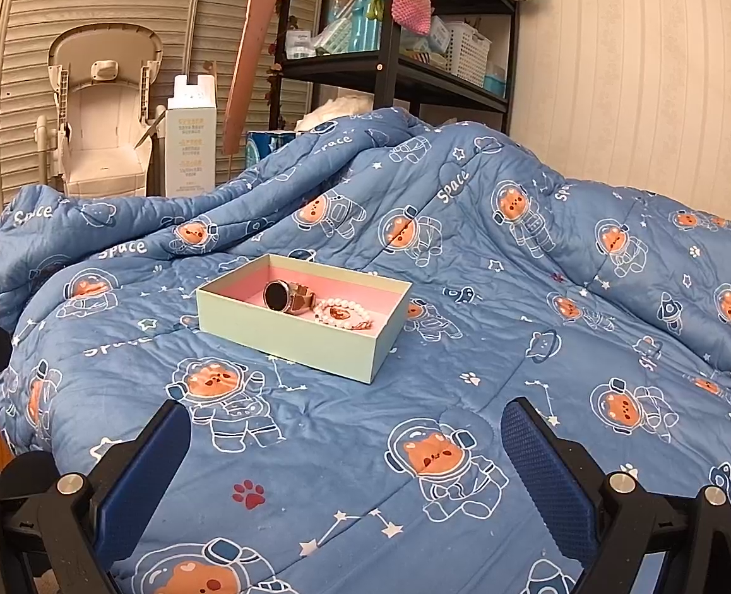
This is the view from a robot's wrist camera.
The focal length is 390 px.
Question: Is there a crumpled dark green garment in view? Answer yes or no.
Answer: no

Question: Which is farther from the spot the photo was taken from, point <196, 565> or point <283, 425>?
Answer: point <283, 425>

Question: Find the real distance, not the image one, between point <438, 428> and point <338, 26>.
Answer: 1.135 meters

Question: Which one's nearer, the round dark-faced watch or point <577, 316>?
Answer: the round dark-faced watch

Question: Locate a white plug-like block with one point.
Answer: no white plug-like block in view

